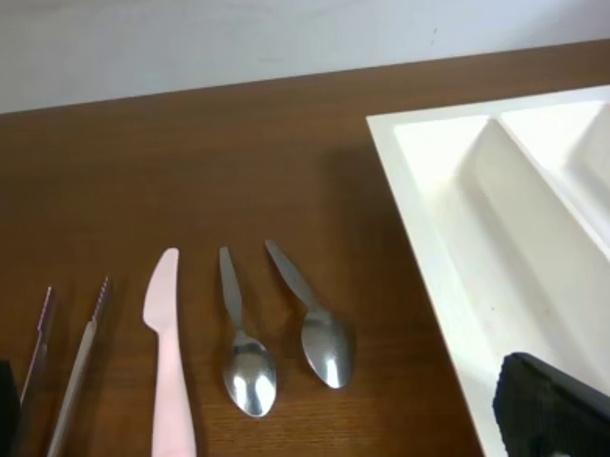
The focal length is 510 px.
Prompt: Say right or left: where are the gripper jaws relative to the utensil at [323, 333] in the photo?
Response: left

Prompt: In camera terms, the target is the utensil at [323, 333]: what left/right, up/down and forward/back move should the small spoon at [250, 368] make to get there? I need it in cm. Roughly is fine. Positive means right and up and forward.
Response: [+4, +2, +1]

